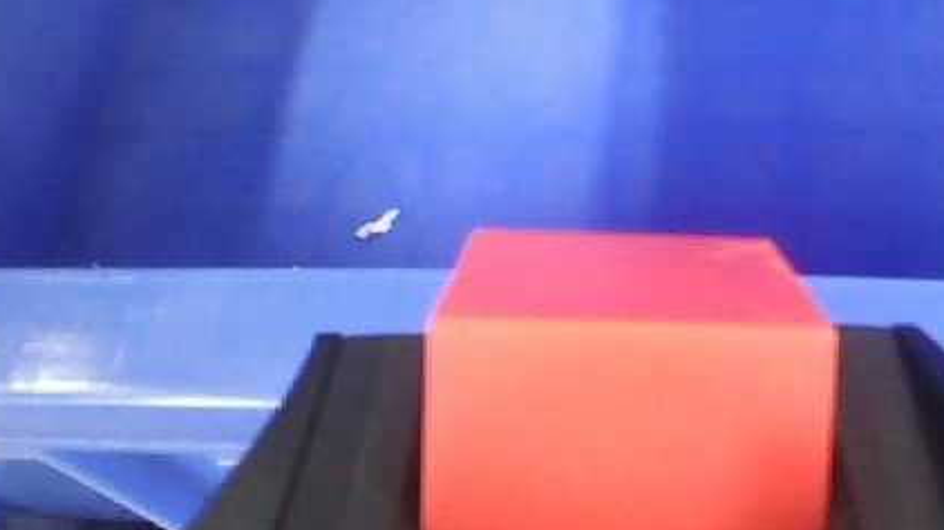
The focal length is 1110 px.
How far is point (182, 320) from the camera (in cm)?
17.0
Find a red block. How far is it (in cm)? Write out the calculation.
Location: (627, 443)
Edge pixels: (423, 453), (827, 466)
Size in pixels = sqrt((827 - 423)**2 + (466 - 453)**2) = 404 px
Physical size ~ 3.3 cm
Depth = focal length * physical size / size in pixels = 1110 * 3.3 / 404 = 9.1 cm
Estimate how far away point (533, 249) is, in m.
0.116
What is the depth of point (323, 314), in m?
0.169
